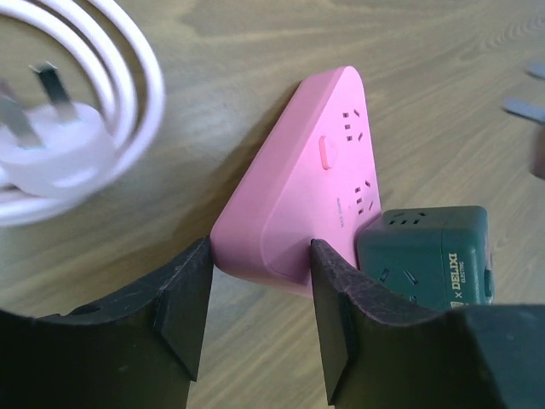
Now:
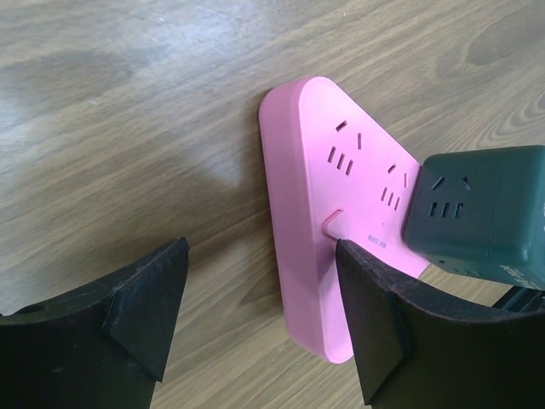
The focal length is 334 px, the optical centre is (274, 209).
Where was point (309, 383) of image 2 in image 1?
out of view
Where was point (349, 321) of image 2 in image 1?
on the gripper
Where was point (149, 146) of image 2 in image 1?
[252, 358]
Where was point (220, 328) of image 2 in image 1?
out of view
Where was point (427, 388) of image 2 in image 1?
on the gripper
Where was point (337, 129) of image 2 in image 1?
moved
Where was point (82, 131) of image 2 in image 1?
[212, 361]
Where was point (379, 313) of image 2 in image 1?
on the gripper
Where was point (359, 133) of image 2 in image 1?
moved
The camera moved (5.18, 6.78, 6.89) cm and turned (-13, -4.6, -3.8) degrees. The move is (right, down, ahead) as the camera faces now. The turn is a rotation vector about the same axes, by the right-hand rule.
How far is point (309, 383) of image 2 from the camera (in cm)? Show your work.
In image 1: out of view, so can't triangulate
Depth by eye ≈ 23.2 cm
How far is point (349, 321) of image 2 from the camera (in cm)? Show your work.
In image 1: it moves with the camera, so can't triangulate
Depth by eye ≈ 13.1 cm
